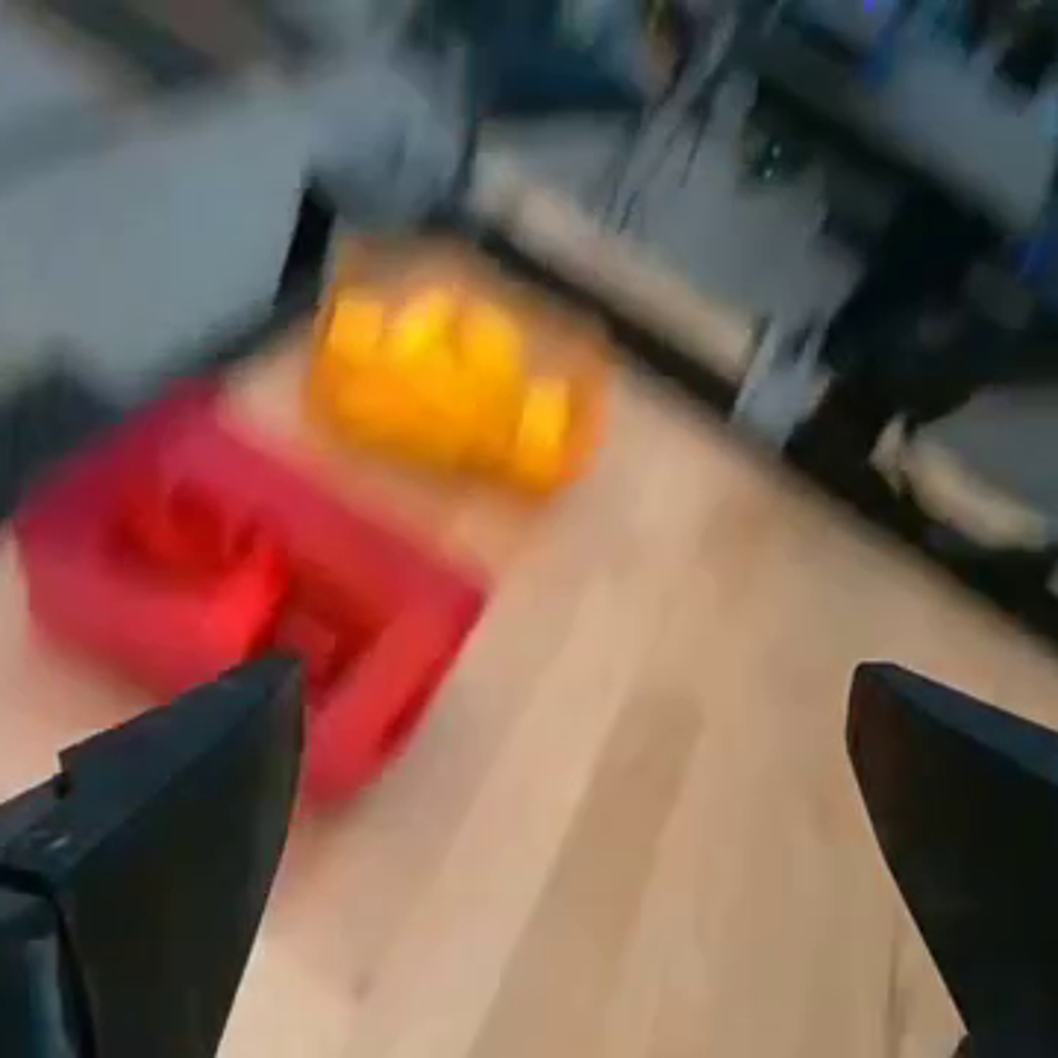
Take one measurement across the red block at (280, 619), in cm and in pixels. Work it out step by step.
Real span ≈ 19.0 cm
Edges: (66, 466), (420, 720)
Apparent span = √((420 − 66)² + (720 − 466)²) = 436 px
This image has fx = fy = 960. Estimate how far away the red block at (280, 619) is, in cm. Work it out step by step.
Depth = focal length × real span / apparent span = 960 × 19.0 / 436 = 41.8 cm
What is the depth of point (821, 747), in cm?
58.6
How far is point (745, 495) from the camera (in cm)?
73.2
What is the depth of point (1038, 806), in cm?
7.9
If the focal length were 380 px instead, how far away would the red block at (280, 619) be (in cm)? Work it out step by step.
Depth = focal length × real span / apparent span = 380 × 19.0 / 436 = 16.6 cm
